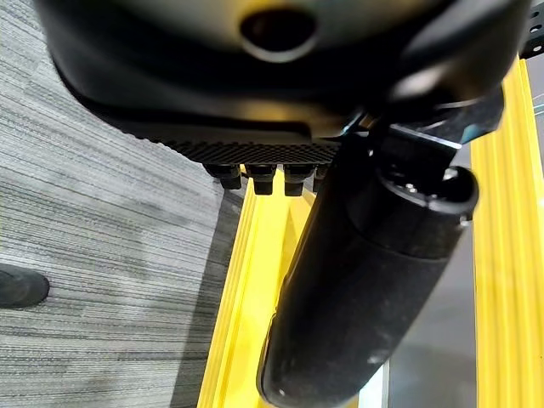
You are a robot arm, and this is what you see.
Query: Depth of the spot at pixel 338,131 from the viewer?
1) 4.1 cm
2) 6.1 cm
Result: 2
Query: Under 10 cm from the camera, the spot at pixel 421,252?
1) Yes
2) No
Result: 1
Query: Which is closer: the spot at pixel 515,180, the spot at pixel 424,269?
1) the spot at pixel 424,269
2) the spot at pixel 515,180
Result: 1
Query: Where along the depth axis is the spot at pixel 94,92, counting from the camera?
1) 5.1 cm
2) 9.7 cm
3) 2.7 cm
Result: 1
Query: Going by depth from the camera, is the spot at pixel 63,312 the nearer one relative to the spot at pixel 518,350?
1) Yes
2) No
Result: 2
Query: Tell me how far it is between the spot at pixel 424,269 and the spot at pixel 515,180.
1) 16.1 cm
2) 9.6 cm
3) 5.7 cm
4) 27.2 cm
Result: 4
